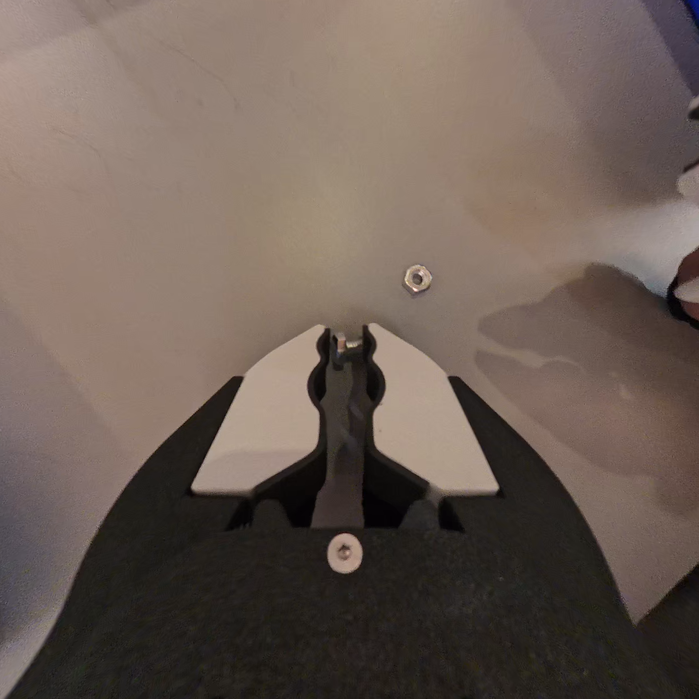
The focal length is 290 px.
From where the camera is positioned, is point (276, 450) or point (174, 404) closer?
point (276, 450)

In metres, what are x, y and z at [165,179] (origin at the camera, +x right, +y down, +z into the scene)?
(-0.089, -0.083, 0.143)

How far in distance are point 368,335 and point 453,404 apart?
1.75 inches

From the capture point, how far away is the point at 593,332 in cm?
17.0

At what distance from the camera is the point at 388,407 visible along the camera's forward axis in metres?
0.083

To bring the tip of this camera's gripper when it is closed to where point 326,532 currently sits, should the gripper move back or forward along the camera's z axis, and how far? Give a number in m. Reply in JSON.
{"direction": "back", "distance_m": 0.091}

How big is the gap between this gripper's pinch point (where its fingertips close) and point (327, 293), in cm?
2.3

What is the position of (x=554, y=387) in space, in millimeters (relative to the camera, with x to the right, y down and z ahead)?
(116, 21, 165)

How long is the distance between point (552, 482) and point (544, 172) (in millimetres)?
184

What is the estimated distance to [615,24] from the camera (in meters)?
0.182

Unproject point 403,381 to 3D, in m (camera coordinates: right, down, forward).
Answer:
(0.017, 0.010, 0.092)

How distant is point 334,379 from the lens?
0.149 meters

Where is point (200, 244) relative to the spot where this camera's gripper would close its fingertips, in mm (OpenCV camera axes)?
(-72, -42, 0)

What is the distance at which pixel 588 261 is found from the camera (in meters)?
0.172

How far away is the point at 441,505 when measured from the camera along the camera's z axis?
0.202ft

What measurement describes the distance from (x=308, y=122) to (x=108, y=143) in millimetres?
97

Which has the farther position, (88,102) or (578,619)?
(88,102)

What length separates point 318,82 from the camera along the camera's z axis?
0.155m

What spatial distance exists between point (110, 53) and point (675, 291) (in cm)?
26.7

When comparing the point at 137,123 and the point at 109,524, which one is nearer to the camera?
the point at 109,524

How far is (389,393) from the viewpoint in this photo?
8.7 cm

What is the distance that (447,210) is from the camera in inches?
6.37

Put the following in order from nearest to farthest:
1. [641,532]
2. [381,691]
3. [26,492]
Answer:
[381,691] → [26,492] → [641,532]

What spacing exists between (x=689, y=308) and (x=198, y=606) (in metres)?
0.227

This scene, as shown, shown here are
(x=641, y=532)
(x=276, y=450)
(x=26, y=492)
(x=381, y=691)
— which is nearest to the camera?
(x=381, y=691)

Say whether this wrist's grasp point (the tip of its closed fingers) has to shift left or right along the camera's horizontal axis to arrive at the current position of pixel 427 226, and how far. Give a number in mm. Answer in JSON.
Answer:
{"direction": "right", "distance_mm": 43}

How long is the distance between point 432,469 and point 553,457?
0.140m
